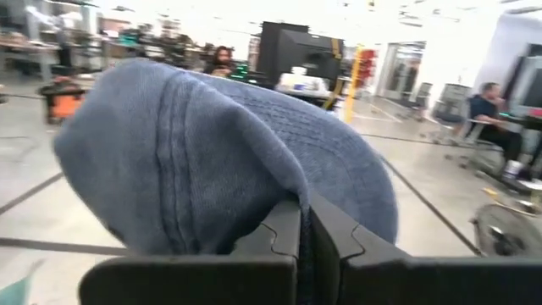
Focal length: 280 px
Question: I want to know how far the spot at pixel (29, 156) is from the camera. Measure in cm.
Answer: Roughly 281.6 cm.

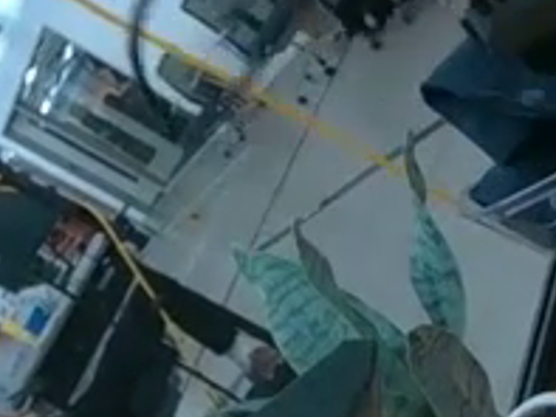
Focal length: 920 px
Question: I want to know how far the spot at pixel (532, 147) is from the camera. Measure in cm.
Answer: Roughly 55.0 cm.

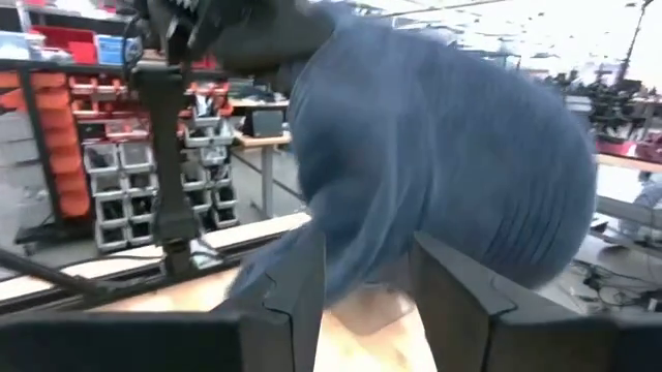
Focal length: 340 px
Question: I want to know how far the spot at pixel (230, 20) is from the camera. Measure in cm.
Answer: Roughly 18.6 cm.

